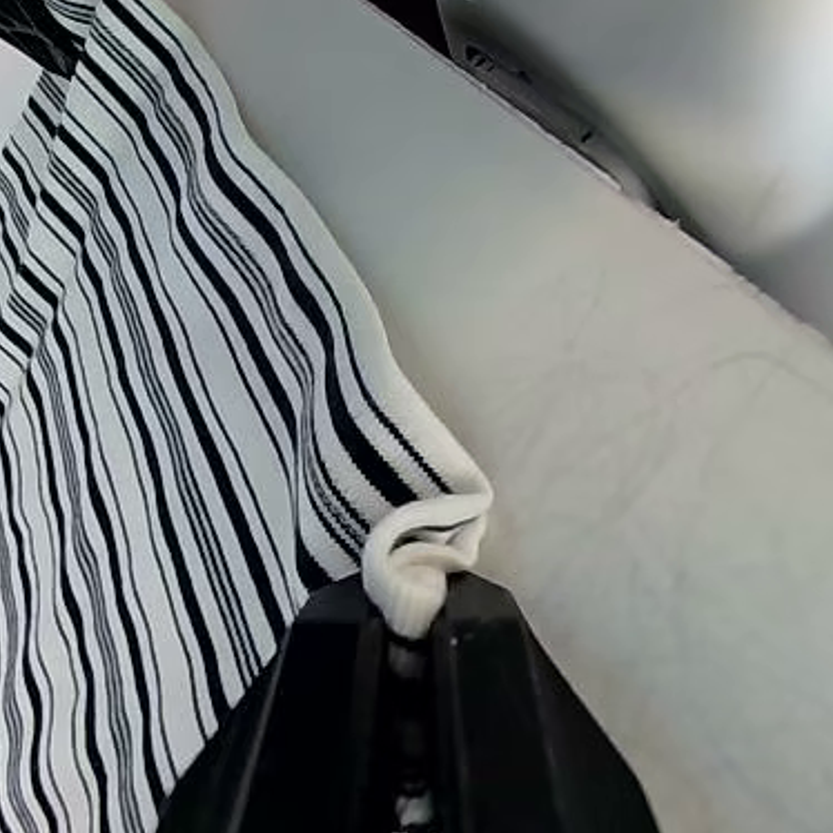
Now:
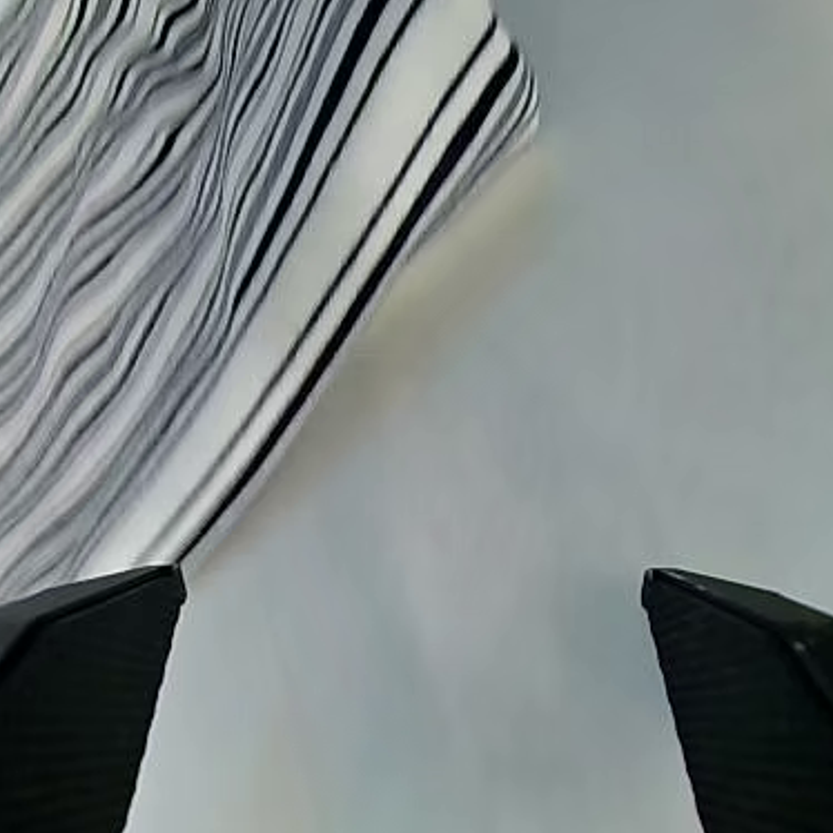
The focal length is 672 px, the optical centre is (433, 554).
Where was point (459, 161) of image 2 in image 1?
moved
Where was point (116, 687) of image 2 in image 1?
on the gripper
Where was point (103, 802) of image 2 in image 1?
on the gripper
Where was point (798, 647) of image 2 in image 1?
on the gripper
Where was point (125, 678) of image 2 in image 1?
on the gripper
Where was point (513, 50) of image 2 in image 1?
moved
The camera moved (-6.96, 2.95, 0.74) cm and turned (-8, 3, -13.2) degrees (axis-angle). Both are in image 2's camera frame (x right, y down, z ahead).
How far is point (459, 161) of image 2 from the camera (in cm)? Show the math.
In image 1: it moved, so can't triangulate
Depth: about 14.6 cm
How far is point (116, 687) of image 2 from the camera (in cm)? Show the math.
In image 1: it moves with the camera, so can't triangulate
Depth: about 8.2 cm
